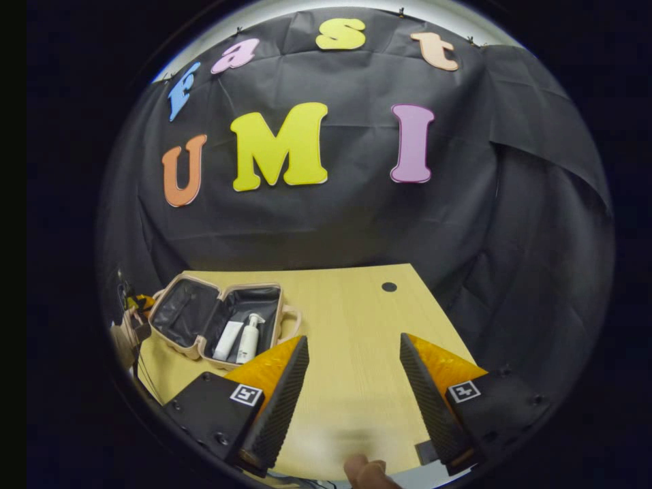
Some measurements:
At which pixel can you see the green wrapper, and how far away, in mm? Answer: Not found.
Of pixel [439, 289] and pixel [447, 179], which lies nearer to the camera? Answer: Pixel [447, 179].
Give the pixel coordinates of the suitcase. Answer: [218, 319]
